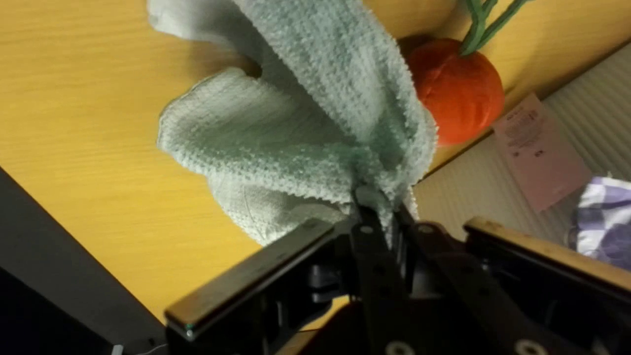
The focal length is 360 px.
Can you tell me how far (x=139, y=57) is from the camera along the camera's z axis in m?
0.267

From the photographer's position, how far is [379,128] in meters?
0.166

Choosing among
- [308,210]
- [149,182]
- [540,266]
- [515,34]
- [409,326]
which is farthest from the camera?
[149,182]

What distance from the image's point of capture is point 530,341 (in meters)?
0.071

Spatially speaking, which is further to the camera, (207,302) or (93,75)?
(93,75)

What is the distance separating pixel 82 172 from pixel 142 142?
0.077 meters

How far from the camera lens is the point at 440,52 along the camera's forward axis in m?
0.246

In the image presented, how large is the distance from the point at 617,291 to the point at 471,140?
0.260 m

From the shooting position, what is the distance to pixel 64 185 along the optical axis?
0.361 metres

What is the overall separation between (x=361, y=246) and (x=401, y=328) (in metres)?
0.041

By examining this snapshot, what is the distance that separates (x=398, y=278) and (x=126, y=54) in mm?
261

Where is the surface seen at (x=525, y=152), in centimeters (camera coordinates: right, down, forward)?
(16.8, -2.1, 29.0)

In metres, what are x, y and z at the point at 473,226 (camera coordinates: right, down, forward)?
(0.055, 0.017, 0.127)

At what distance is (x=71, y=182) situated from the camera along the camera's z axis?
359mm

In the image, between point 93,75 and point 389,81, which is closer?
point 389,81

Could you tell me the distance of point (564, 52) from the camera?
0.278 m

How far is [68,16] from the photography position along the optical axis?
0.242 m

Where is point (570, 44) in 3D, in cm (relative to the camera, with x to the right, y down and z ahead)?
(19.2, -10.1, 27.3)

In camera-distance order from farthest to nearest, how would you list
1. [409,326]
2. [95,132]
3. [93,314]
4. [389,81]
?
1. [93,314]
2. [95,132]
3. [389,81]
4. [409,326]

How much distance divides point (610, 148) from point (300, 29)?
0.232m

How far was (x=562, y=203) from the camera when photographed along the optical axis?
0.250 meters

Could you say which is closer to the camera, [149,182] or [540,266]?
[540,266]

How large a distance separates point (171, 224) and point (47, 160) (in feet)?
0.444
